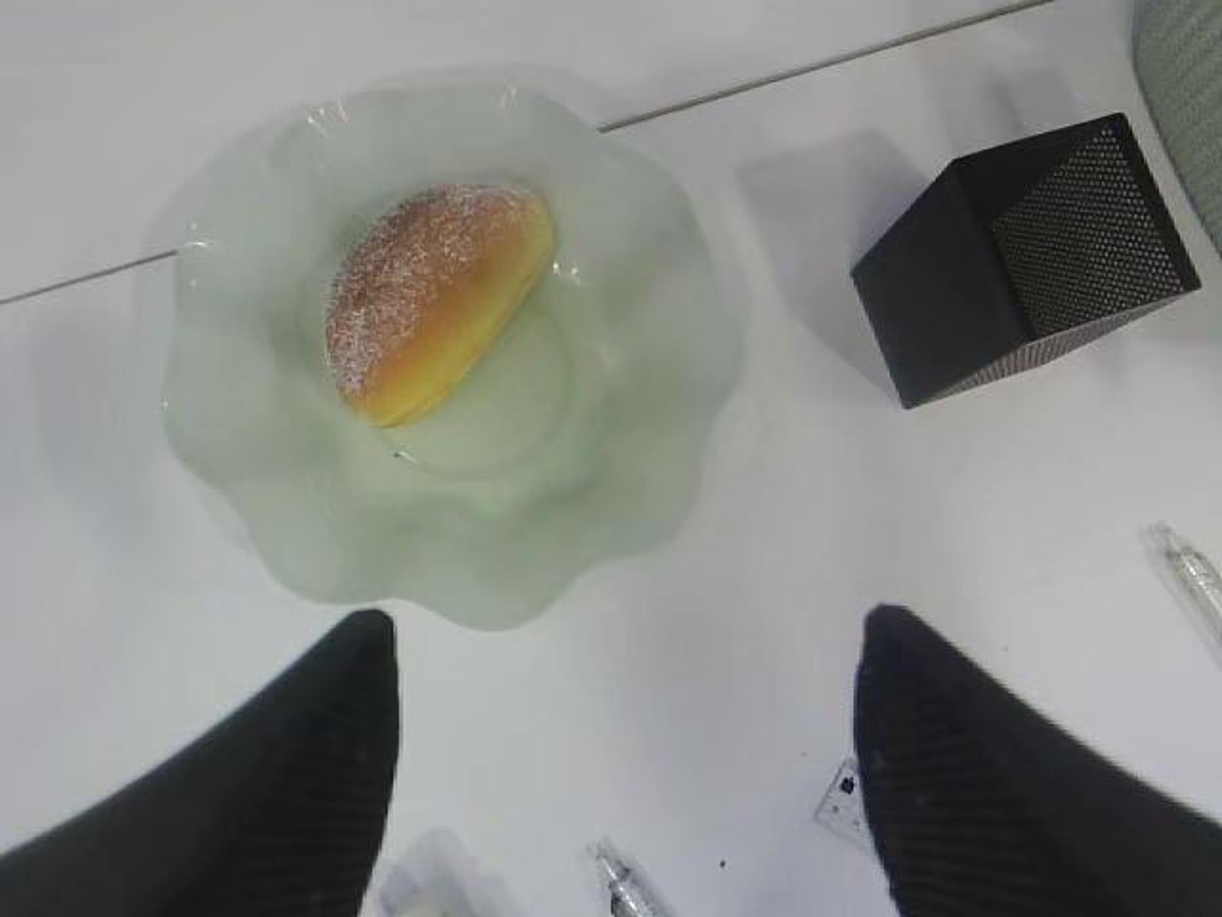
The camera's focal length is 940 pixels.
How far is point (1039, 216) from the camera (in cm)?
40.3
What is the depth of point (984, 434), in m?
0.433
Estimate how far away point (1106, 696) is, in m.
0.413
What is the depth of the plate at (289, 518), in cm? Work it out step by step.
Real size ≈ 21.7 cm
Edge pixels: (175, 312), (736, 384)
Size in the image = √((736 - 175)² + (384 - 312)²) = 566 px
Distance = focal length × real size / size in the image = 940 × 21.7 / 566 = 36.0 cm
